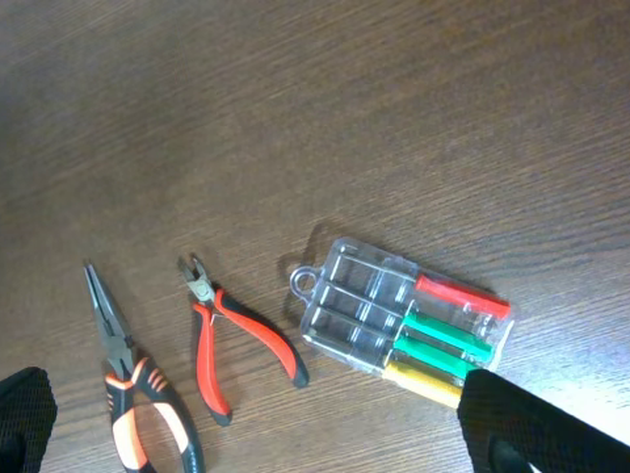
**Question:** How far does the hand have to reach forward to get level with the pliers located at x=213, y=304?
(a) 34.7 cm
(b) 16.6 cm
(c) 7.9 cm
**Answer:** b

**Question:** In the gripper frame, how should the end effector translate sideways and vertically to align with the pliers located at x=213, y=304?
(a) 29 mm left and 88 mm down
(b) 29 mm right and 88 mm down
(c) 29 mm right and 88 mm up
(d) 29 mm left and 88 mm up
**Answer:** a

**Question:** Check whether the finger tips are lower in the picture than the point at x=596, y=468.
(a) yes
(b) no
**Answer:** b

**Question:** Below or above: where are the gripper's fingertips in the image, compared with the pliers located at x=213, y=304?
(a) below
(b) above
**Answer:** a

